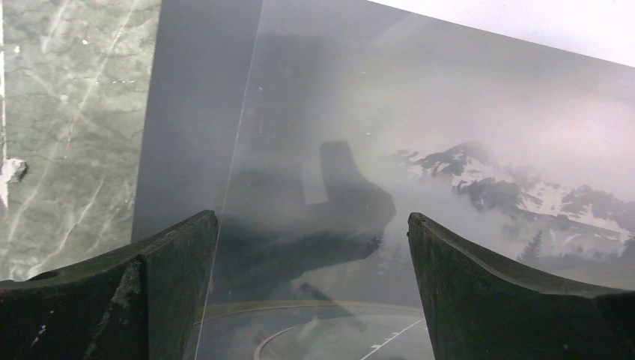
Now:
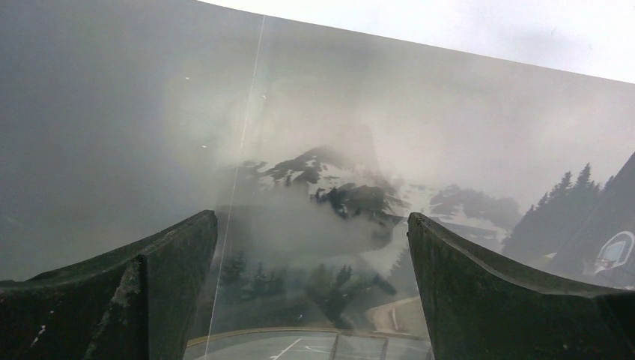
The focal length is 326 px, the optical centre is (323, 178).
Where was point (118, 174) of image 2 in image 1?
[146, 157]
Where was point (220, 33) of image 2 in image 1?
[241, 32]
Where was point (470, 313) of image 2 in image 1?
on the gripper
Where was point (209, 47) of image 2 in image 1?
[231, 44]
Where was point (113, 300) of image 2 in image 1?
on the gripper
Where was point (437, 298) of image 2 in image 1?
on the gripper
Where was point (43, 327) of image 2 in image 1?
on the gripper
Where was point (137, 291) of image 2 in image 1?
on the gripper
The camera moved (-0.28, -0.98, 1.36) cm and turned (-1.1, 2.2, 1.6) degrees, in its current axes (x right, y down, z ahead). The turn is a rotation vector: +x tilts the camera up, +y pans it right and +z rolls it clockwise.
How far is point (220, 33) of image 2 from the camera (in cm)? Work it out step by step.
Match in image 1: (241, 32)
Lens distortion: small
Corrected for the turn = (241, 32) rotated by (1.1, -2.2, -1.6) degrees = (223, 25)
Shift in y = 25 − 33 = -8 px, too small to triangulate
Depth by eye ≈ 14.7 cm
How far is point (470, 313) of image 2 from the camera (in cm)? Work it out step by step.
Match in image 1: it moves with the camera, so can't triangulate
Depth by eye ≈ 8.5 cm
